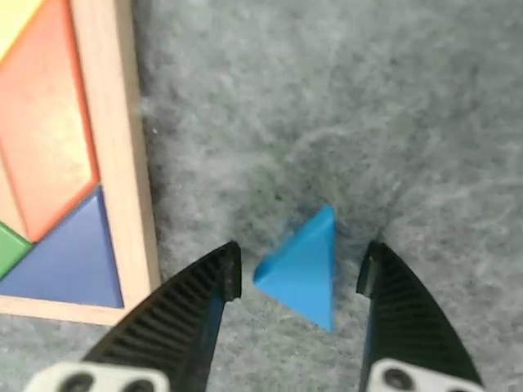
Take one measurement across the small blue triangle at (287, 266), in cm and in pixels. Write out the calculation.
Actual size ≈ 2.5 cm
Opposite edges: (257, 266), (333, 268)
Size in the image = √((333 - 257)² + (268 - 266)²) = 76 px
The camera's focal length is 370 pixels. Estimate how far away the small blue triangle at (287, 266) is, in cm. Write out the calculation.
Depth = focal length × actual size / size in the image = 370 × 2.5 / 76 = 12.2 cm
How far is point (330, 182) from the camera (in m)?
0.107
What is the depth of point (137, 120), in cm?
9.7
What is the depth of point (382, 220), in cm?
11.2
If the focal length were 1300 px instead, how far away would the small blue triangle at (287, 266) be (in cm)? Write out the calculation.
Depth = focal length × actual size / size in the image = 1300 × 2.5 / 76 = 42.8 cm
